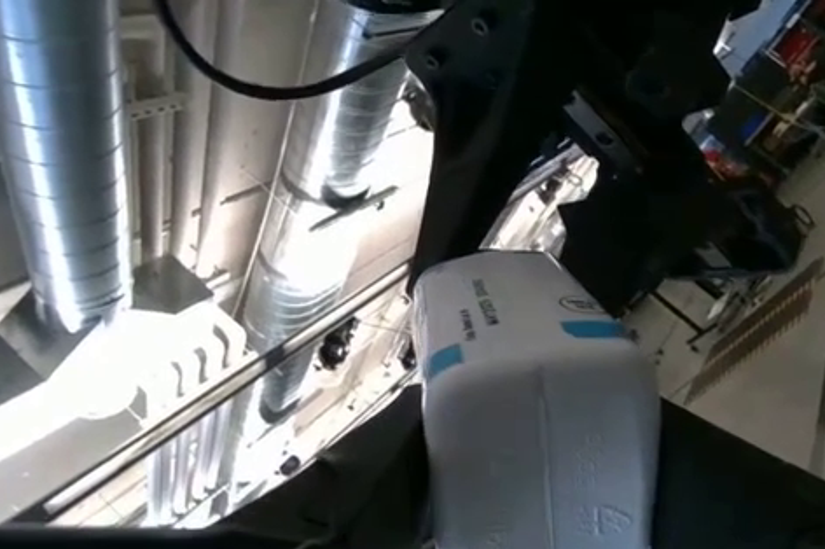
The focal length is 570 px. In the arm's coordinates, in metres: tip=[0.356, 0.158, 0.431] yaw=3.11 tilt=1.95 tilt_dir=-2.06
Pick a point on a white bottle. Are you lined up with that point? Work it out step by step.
White bottle: at (542, 401)
Where the gripper would land if it went straight down: (541, 418)
Error right in the image ≈ -0.001 m
Error up in the image ≈ -0.028 m, after correcting for the viewing angle (in raw pixels, the point is above the landing spot)
Image right, in the arm's axes = (cos(yaw), sin(yaw)) = (cos(3.11), sin(3.11)) = (-1.000, 0.032)
Image up, in the arm's axes = (-sin(yaw), cos(yaw)) = (-0.032, -1.000)
Move = error right × image right + error up × image up = -0.001 × (-1.000, 0.032) + (-0.028) × (-0.032, -1.000) = (0.002, 0.028) m
New position = tip + move = (0.356, 0.158) + (0.002, 0.028) = (0.358, 0.186) m
Distance to move = √(0.002² + 0.028²) = 0.028 m
Lined up (within 0.02 m)? 0.028 ≥ 0.02, so no
